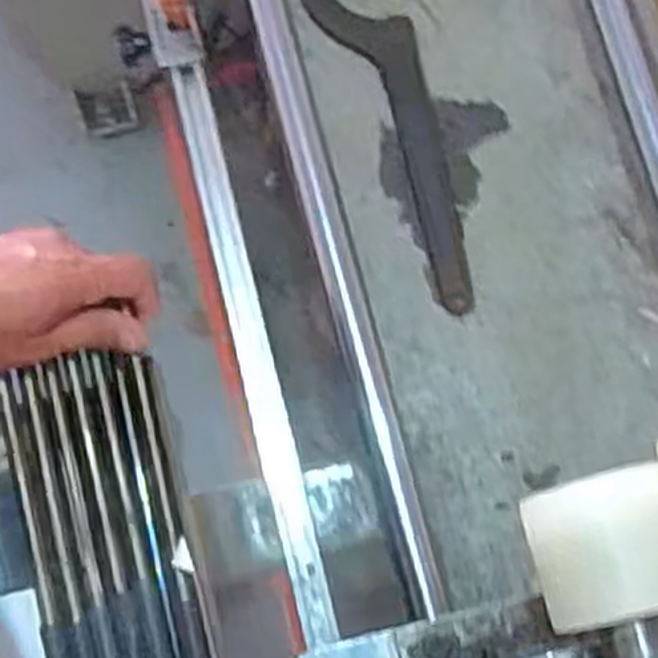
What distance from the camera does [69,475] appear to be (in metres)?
0.592

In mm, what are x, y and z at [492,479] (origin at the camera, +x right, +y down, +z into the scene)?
(111, 102, 701)

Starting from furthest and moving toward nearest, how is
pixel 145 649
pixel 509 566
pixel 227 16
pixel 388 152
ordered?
pixel 227 16 > pixel 388 152 > pixel 509 566 > pixel 145 649

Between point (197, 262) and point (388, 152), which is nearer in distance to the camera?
point (388, 152)

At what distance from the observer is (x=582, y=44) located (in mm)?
770

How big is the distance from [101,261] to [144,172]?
92.8 centimetres

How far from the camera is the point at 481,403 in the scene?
707 mm

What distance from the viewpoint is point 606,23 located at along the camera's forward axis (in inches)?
30.60

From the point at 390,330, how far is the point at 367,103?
179 millimetres

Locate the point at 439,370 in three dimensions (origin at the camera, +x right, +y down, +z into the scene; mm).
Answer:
(76, 28, 713)

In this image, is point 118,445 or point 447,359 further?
point 447,359

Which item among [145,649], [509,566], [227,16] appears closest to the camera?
[145,649]

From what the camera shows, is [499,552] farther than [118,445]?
Yes

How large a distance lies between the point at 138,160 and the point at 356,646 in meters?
1.022

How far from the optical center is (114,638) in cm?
56.8

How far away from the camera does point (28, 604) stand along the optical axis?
24.26 inches

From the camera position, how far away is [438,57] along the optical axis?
779mm

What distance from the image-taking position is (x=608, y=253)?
2.419ft

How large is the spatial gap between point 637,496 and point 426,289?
1.055 ft

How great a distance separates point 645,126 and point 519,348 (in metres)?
0.196

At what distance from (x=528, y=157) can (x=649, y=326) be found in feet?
0.489

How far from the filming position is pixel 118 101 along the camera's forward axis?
147.9cm

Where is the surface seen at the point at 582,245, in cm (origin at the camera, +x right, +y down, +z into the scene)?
(18.0, -5.9, 73.9)
